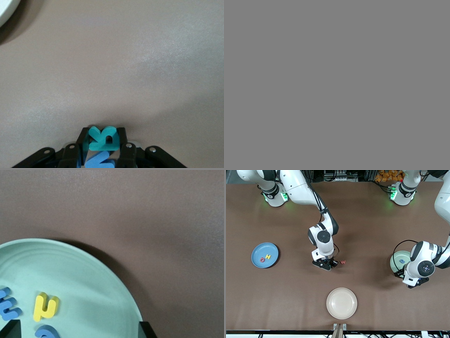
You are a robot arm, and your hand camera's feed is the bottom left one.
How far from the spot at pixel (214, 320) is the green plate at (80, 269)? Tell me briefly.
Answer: 13.9 cm
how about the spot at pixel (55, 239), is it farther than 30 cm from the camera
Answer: No
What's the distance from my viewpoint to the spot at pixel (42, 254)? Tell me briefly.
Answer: 19.6 cm, roughly.
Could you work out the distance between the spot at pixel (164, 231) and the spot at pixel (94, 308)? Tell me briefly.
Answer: Estimated: 10.4 cm.
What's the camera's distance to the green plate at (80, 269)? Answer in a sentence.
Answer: It's 19.7 cm away.
